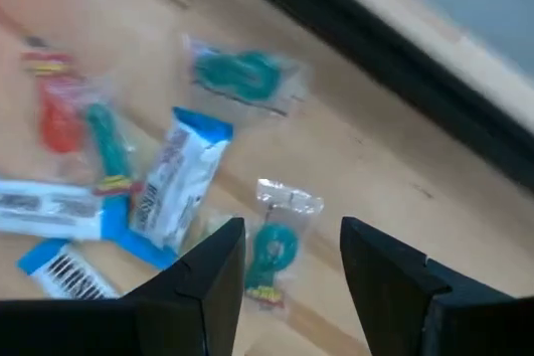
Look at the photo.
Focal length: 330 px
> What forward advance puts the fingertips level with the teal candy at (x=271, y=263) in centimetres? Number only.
6.1
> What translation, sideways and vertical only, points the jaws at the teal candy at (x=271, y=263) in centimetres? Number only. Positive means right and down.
[-0.9, 5.7]
